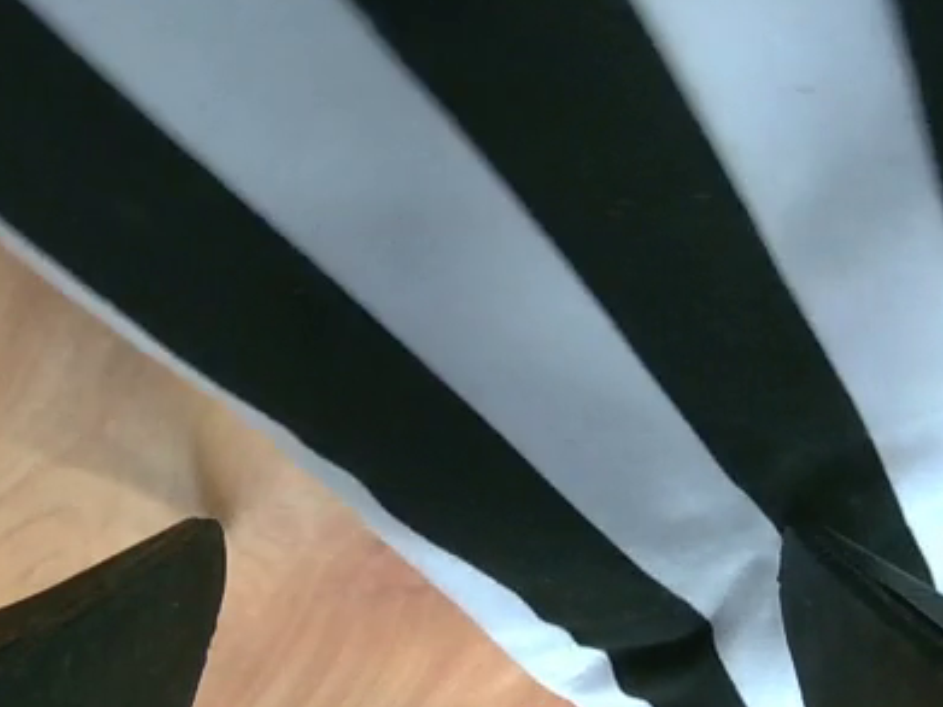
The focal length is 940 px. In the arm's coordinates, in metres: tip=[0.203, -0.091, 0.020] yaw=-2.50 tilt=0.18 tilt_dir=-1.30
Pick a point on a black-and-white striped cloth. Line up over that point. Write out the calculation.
Black-and-white striped cloth: at (637, 211)
Spot straight below the gripper: (497, 546)
Gap right in the image ≈ 0.016 m
Gap up in the image ≈ 0.064 m
Image right, in the arm's axes = (cos(yaw), sin(yaw)) = (cos(-2.50), sin(-2.50)) = (-0.801, -0.598)
Image up, in the arm's axes = (-sin(yaw), cos(yaw)) = (0.598, -0.801)
Move = gap right · image right + gap up · image up = 0.016 · (-0.801, -0.598) + 0.064 · (0.598, -0.801) = (0.025, -0.061) m
New position = tip + move = (0.203, -0.091) + (0.025, -0.061) = (0.228, -0.152) m
Length of the move = √(0.025² + (-0.061)²) = 0.066 m
Lined up before moving (within 0.02 m)? 0.066 ≥ 0.02, so no
